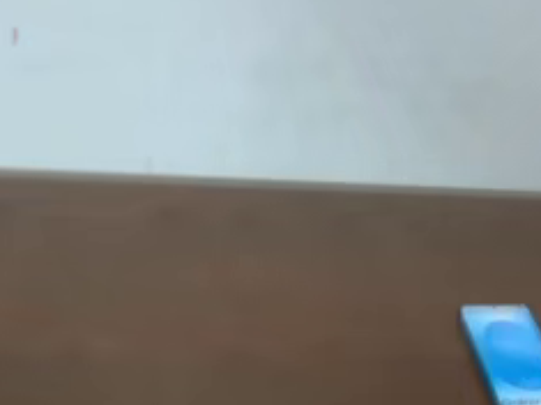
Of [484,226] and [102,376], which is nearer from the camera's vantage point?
[102,376]

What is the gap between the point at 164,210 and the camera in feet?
2.91

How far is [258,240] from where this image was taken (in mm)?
838

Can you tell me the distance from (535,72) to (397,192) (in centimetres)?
22.9

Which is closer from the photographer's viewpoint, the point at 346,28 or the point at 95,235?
the point at 95,235

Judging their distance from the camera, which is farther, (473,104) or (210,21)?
(473,104)

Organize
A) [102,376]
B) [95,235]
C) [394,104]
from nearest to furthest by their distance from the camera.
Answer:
[102,376] → [95,235] → [394,104]

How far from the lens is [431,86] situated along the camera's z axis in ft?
3.06

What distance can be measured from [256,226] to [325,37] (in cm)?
23.7

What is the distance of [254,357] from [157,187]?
34.7cm

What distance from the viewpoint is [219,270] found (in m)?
0.78

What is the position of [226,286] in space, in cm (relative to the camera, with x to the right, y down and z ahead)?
(-4.2, 8.5, 75.3)

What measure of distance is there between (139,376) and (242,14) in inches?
17.59

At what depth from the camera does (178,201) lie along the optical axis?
91.2 centimetres

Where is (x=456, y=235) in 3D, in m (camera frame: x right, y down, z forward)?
(0.222, 0.040, 0.872)

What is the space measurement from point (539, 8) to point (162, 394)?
0.64m

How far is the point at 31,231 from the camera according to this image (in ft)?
2.73

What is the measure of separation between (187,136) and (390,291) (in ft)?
1.10

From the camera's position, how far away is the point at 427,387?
62.5cm

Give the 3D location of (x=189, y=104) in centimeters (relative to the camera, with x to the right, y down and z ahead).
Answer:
(-9.3, -11.5, 92.7)

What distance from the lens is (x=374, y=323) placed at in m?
0.71

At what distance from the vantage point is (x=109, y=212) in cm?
87.9

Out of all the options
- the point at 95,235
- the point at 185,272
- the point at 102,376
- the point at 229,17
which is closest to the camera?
the point at 102,376
